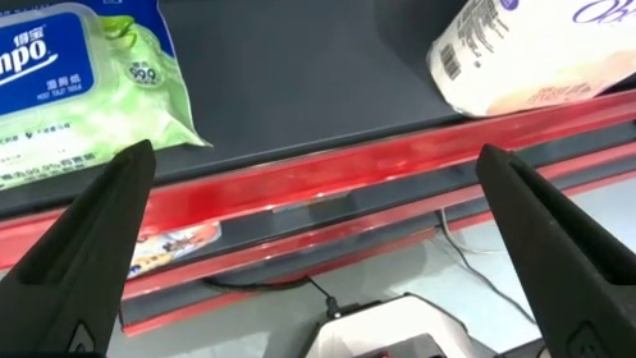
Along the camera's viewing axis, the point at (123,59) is 250 millimetres out.
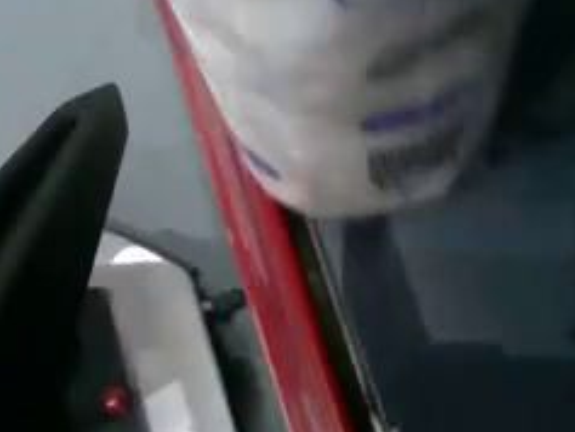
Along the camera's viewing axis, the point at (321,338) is 224 millimetres out.
